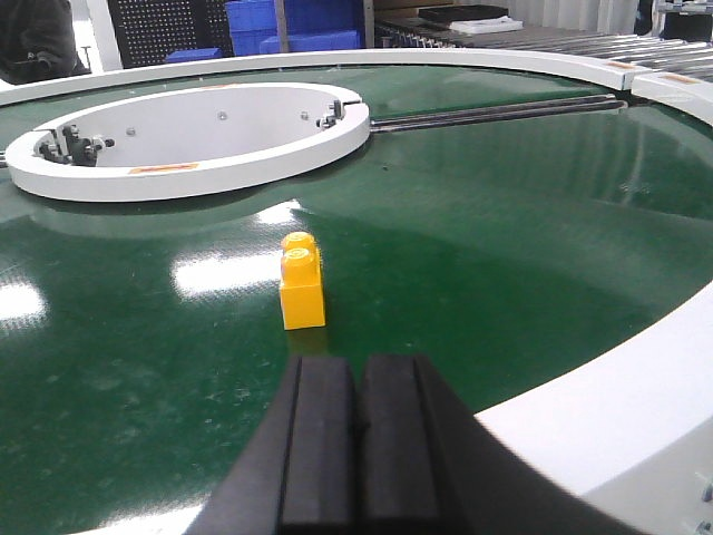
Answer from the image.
Given the spot at (167, 496) and the spot at (650, 252), the farther one from the lens is the spot at (650, 252).
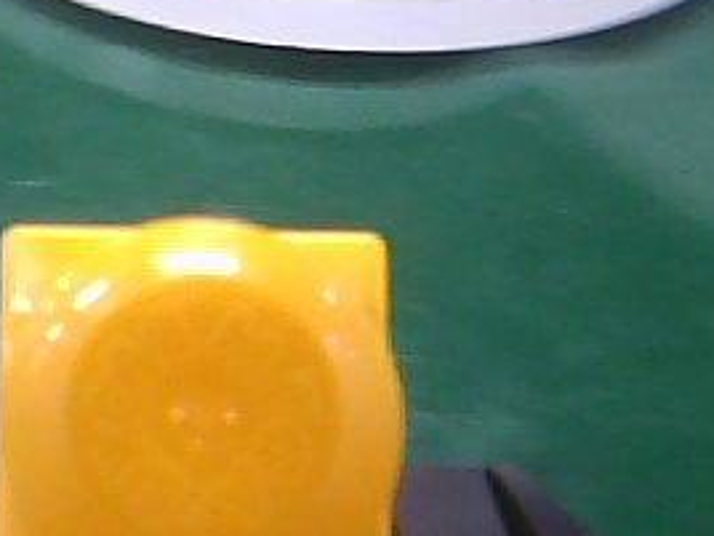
Given the spot at (299, 4) and the spot at (201, 462), the farther one from the lens is the spot at (299, 4).
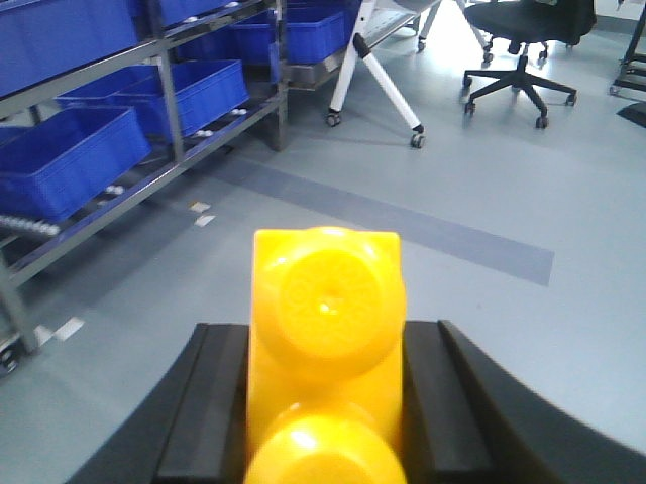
Given the spot at (197, 249) and the spot at (259, 309), the farther one from the lens is the spot at (197, 249).
